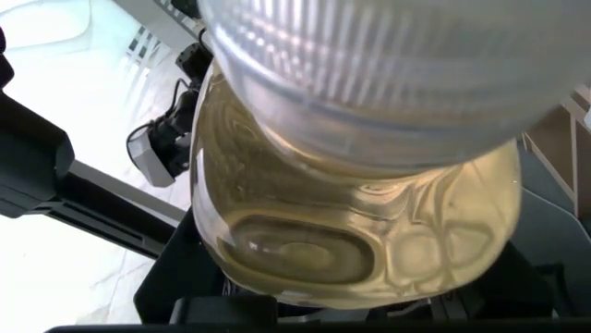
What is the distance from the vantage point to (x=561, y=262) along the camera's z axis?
0.854 m

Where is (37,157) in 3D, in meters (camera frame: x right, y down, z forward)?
(-0.203, -0.005, 0.231)

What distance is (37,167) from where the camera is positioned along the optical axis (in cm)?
23.4

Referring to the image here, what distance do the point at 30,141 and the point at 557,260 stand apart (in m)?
1.196

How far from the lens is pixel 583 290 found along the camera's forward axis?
0.799m

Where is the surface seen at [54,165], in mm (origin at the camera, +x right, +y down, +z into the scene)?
(-196, 1, 240)

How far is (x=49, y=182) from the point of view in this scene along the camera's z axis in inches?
9.63

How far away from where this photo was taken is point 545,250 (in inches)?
35.12

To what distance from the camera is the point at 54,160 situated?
0.781 feet

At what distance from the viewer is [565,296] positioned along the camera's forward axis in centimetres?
81.5

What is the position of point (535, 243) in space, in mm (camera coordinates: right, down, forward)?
(742, 246, 916)

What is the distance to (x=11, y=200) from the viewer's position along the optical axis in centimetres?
24.4

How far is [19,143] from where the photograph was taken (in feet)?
0.729
